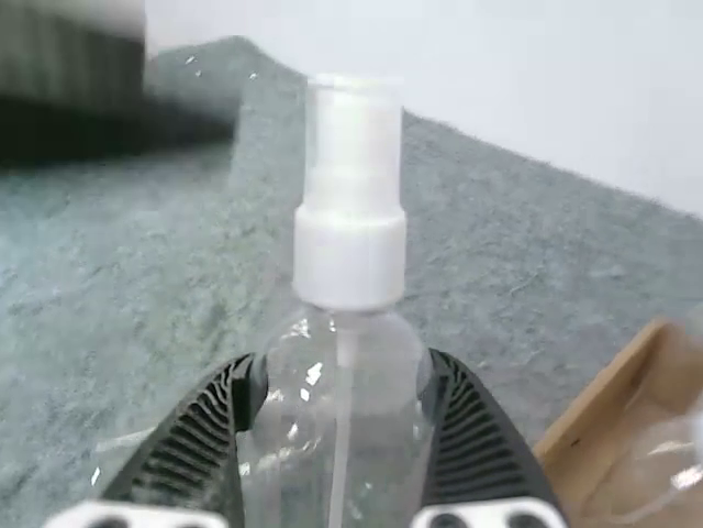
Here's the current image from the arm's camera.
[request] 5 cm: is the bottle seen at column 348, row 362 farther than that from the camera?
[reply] Yep
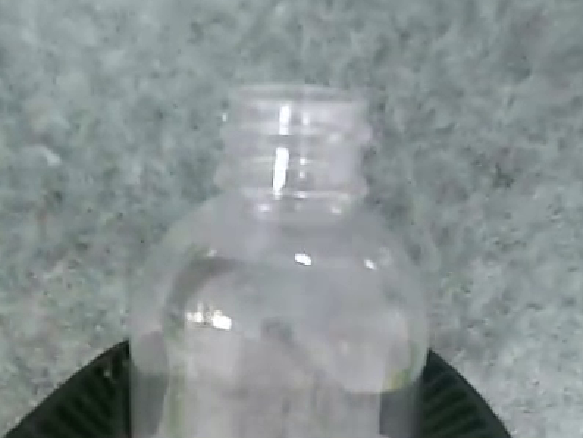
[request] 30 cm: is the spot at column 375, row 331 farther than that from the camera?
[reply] Nope
